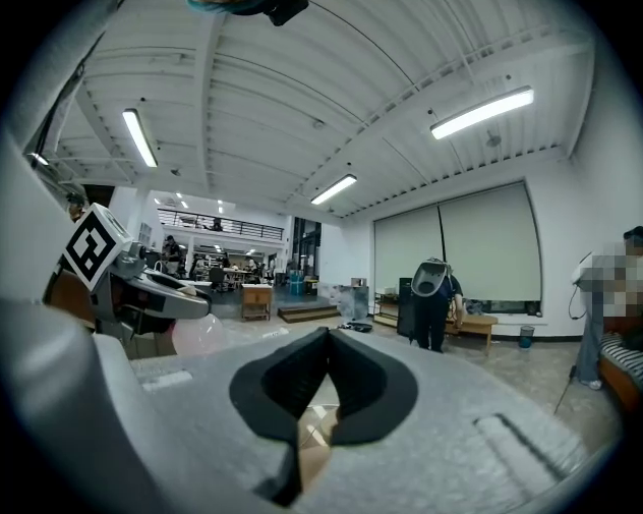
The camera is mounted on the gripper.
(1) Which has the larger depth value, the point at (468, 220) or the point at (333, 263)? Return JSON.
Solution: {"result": "point at (333, 263)"}
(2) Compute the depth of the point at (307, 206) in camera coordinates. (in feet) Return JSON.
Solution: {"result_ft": 13.9}
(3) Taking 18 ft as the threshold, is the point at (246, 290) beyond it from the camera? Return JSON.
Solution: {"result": false}
